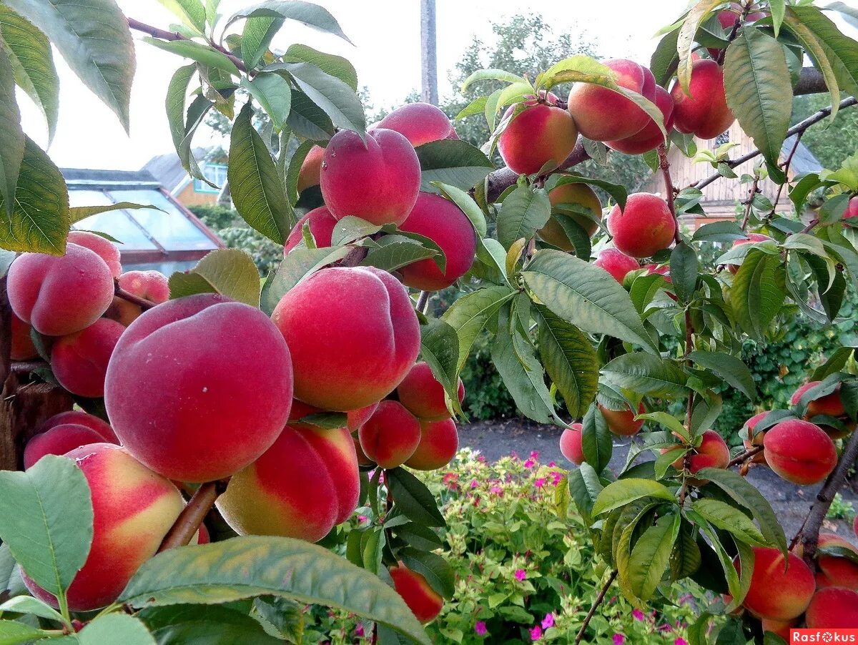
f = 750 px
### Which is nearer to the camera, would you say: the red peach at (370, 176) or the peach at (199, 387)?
peach

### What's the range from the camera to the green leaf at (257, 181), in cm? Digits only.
48.6

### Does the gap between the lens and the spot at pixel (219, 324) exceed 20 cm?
Yes.

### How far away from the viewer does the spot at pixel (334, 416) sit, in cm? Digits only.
35.7

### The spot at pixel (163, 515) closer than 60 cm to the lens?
Yes.

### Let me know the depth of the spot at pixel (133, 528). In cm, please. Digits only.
31.1

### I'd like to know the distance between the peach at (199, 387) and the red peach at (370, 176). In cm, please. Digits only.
18.1

